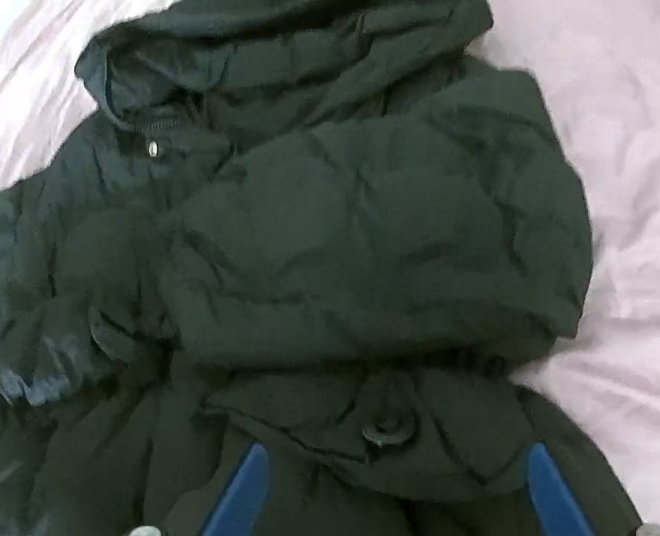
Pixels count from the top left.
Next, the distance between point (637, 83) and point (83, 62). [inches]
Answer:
21 in
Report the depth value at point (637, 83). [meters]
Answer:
0.35 m
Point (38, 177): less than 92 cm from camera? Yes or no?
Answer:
yes
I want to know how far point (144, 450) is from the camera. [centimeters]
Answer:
27 cm
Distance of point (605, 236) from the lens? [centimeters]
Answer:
30 cm
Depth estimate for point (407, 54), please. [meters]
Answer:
0.34 m
